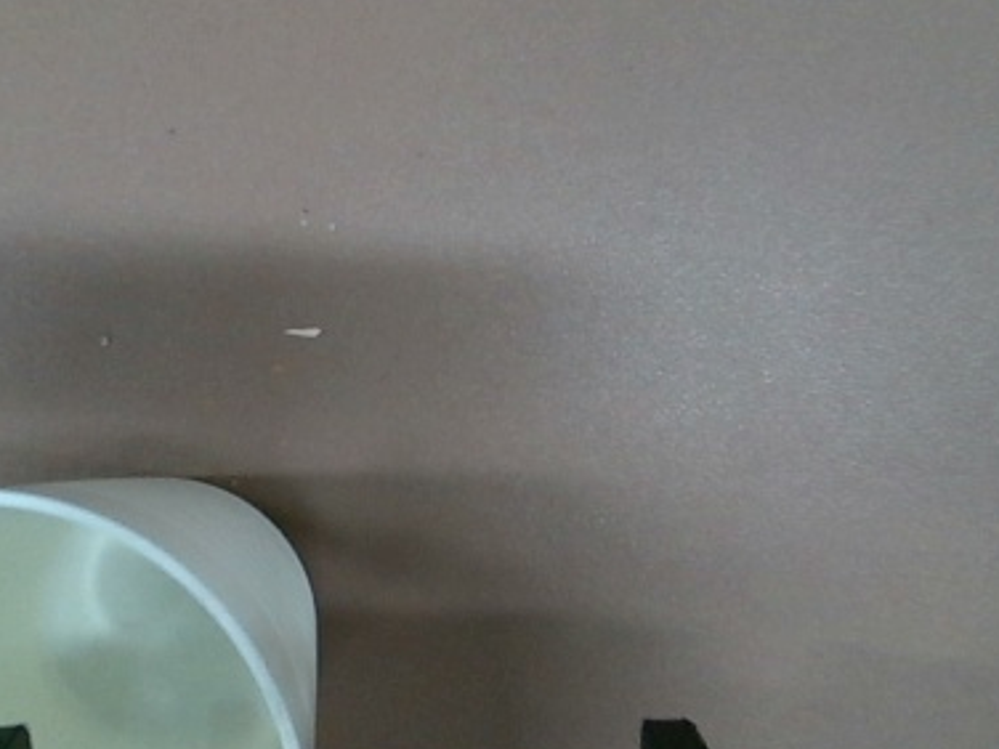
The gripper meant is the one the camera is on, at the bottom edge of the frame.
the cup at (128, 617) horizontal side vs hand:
Left
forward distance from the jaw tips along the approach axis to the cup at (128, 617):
0.037 m
